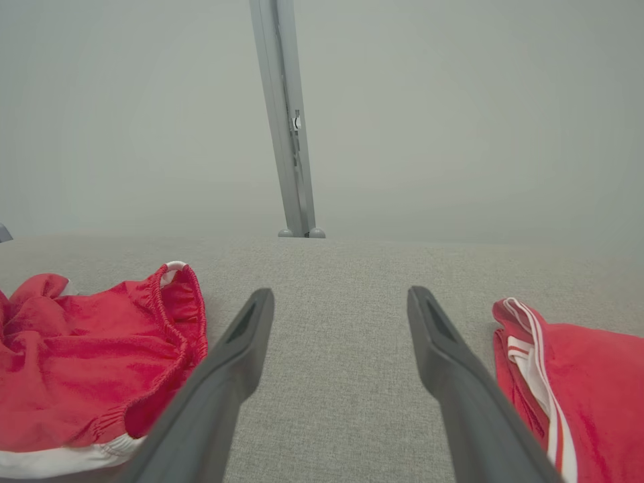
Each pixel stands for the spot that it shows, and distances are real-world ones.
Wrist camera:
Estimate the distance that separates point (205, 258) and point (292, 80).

Somewhere around 41cm.

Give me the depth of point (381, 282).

Depth: 37cm.

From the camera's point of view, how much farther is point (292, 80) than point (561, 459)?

50cm.

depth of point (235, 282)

It's 39cm away.

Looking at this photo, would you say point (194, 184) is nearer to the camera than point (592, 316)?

no

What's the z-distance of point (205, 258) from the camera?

Around 45cm.

